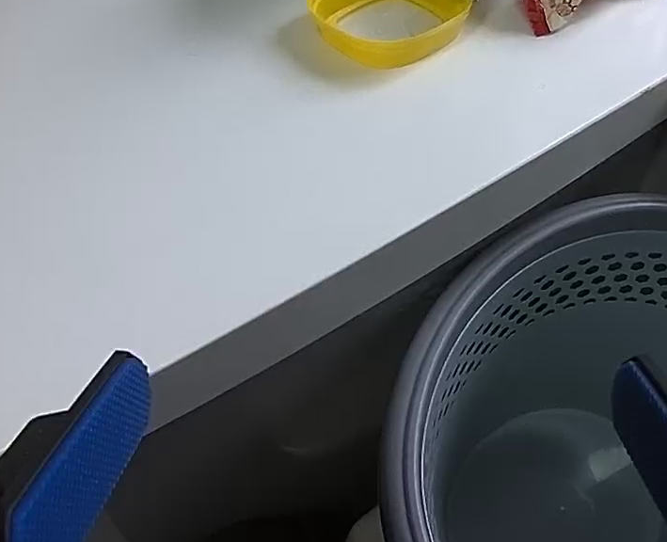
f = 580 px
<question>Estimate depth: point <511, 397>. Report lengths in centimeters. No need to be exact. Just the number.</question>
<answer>40</answer>
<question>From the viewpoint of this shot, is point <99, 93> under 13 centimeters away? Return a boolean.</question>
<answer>false</answer>
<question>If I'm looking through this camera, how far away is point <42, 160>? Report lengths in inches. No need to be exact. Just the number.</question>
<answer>9</answer>
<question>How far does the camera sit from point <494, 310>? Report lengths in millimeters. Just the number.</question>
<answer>284</answer>
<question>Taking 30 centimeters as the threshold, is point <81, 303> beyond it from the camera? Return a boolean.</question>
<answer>false</answer>
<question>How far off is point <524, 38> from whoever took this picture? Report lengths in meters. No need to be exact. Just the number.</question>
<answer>0.25</answer>
